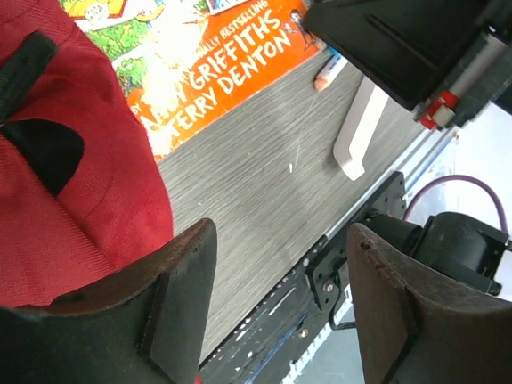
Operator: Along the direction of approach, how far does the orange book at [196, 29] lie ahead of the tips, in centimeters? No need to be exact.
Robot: About 11 cm.
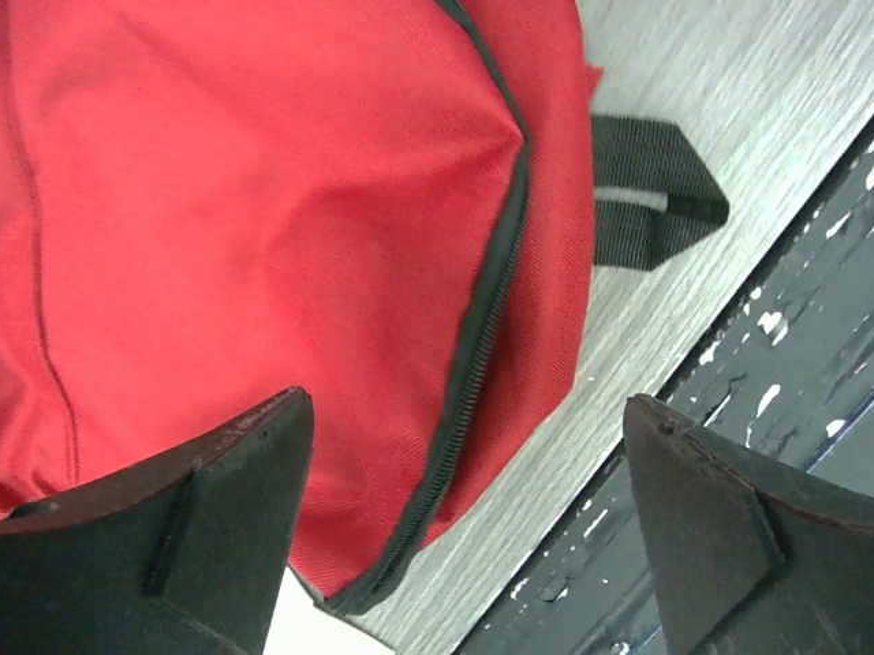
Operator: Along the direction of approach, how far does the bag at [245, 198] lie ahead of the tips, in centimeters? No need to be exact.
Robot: About 8 cm.
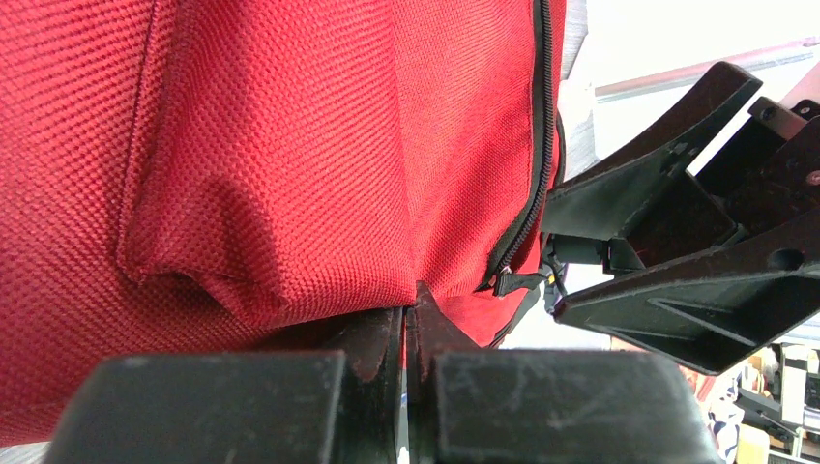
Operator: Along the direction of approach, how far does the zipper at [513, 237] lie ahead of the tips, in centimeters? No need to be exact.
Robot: About 3 cm.
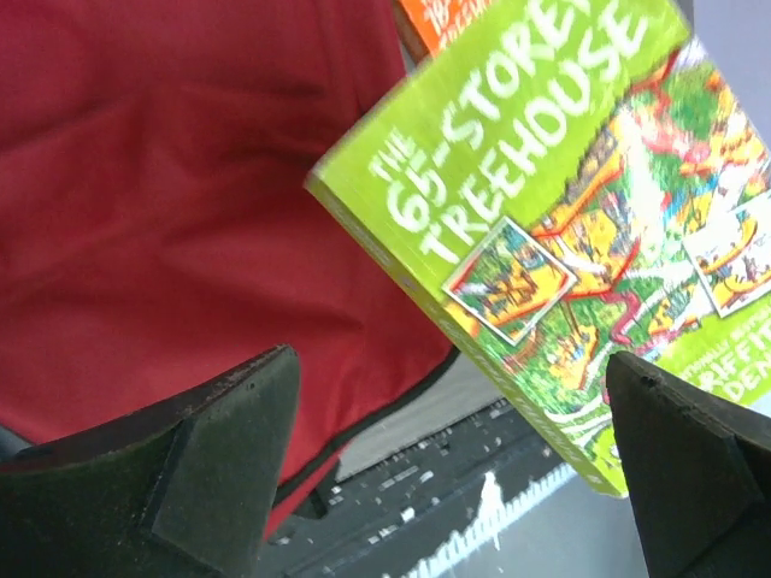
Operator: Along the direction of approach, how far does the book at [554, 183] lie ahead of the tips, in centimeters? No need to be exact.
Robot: About 7 cm.
